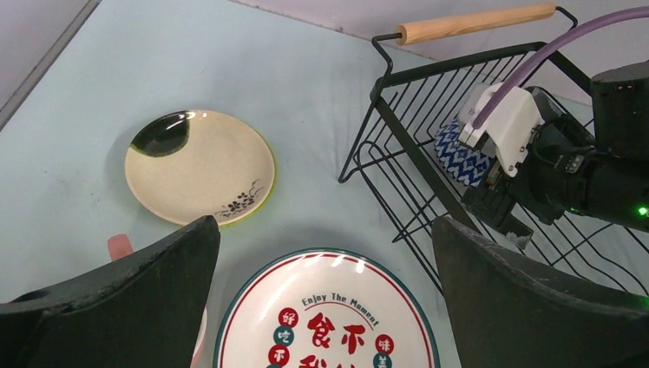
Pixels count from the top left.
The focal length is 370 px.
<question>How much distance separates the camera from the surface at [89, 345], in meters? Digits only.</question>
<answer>0.071</answer>
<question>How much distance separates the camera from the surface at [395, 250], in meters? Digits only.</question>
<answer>0.428</answer>
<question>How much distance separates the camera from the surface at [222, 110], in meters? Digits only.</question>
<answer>0.474</answer>
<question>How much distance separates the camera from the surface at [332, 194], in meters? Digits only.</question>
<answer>0.447</answer>
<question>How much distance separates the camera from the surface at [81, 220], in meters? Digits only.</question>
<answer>0.357</answer>
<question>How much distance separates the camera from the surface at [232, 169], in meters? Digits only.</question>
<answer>0.422</answer>
